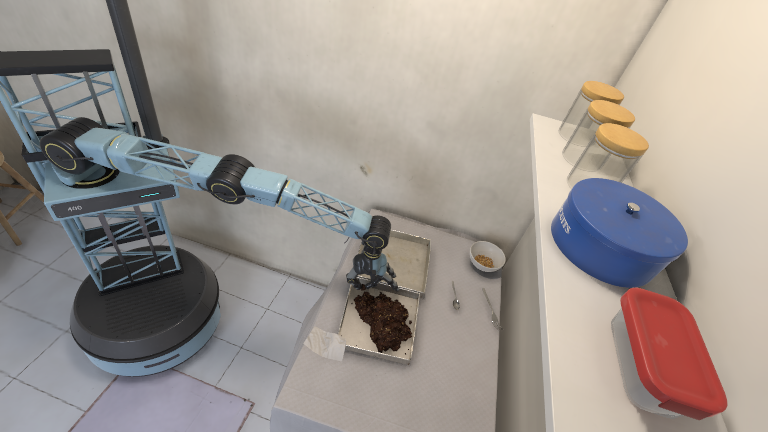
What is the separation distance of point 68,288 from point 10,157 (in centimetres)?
99.2

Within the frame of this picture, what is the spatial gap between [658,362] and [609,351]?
7.9 centimetres

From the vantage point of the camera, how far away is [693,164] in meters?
0.728

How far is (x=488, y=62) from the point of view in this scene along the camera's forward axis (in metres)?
1.246

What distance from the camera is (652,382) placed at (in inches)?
17.99

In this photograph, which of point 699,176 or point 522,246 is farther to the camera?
point 522,246

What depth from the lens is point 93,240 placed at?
5.083 ft

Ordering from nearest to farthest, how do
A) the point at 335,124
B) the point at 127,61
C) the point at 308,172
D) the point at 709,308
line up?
1. the point at 709,308
2. the point at 127,61
3. the point at 335,124
4. the point at 308,172

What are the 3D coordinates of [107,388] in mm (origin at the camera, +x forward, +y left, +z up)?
(1703, 1245, -777)

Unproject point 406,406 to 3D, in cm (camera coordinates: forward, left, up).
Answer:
(114.1, -6.8, -57.5)

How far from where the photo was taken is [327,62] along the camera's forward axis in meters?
1.390

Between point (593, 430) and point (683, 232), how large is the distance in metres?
0.395

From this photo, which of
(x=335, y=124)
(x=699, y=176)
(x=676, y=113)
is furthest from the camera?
(x=335, y=124)

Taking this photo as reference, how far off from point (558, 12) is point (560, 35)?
0.066m

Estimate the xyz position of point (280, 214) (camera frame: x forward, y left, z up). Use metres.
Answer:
(1.995, 0.546, 0.008)

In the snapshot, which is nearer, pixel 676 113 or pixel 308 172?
pixel 676 113

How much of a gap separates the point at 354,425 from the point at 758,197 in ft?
3.395

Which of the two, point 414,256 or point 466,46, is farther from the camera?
point 414,256

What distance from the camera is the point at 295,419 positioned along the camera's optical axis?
1.085m

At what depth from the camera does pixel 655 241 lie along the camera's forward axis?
62.0 centimetres

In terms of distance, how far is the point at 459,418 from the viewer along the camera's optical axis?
114.2 cm

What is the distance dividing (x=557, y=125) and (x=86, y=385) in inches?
86.11

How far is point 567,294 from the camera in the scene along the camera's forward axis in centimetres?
62.3
